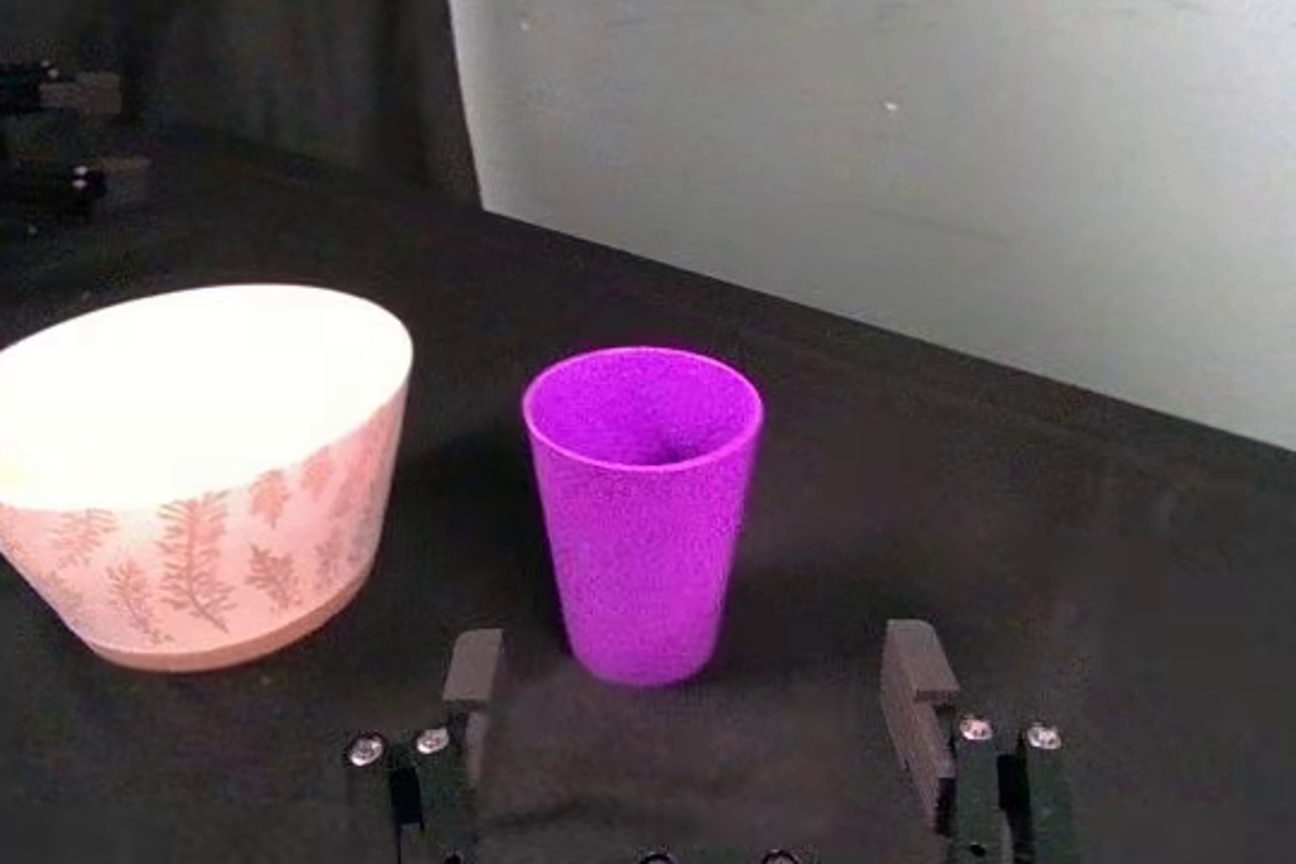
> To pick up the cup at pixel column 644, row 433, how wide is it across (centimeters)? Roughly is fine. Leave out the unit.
5
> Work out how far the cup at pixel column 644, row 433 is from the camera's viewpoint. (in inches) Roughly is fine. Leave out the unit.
12
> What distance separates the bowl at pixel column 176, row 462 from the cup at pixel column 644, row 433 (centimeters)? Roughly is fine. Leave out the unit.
17
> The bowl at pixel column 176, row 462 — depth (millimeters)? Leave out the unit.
336
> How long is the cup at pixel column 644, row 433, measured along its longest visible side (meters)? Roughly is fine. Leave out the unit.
0.10
